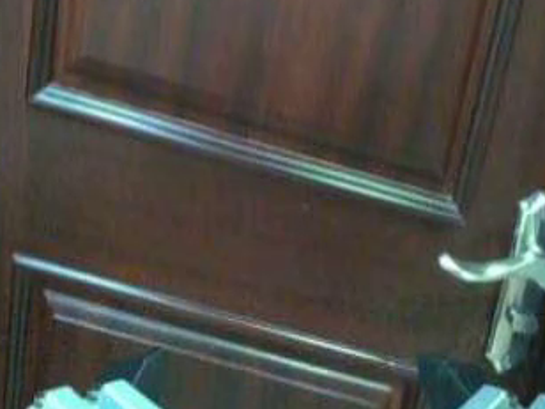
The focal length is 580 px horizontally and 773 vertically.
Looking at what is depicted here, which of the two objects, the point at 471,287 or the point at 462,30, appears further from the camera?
the point at 471,287

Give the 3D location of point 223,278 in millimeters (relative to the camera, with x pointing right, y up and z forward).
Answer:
(-52, -58, 610)

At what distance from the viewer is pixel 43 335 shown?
0.630 m

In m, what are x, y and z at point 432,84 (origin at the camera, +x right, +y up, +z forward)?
(0.156, 0.089, 0.566)

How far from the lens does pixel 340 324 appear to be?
24.34 inches

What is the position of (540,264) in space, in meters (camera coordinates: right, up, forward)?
(0.254, -0.042, 0.552)

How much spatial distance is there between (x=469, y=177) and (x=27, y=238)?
0.460 meters

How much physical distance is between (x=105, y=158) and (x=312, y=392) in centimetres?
28.9

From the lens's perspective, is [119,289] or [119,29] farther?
[119,289]

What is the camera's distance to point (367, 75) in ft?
1.858

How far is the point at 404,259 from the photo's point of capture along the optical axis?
0.601 m

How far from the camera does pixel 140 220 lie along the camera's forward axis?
0.599m

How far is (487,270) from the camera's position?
55.6 centimetres

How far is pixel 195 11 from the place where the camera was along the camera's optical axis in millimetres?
558

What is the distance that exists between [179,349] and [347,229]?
206mm

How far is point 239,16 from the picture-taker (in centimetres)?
55.8

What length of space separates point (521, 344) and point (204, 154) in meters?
0.358

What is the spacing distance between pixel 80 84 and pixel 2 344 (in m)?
0.238

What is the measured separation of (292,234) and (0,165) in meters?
0.306

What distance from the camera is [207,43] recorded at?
1.849ft
